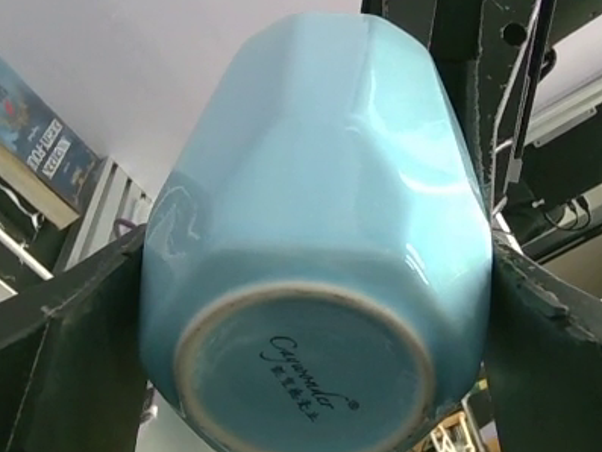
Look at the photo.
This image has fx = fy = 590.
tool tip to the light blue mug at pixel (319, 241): 0.05 m
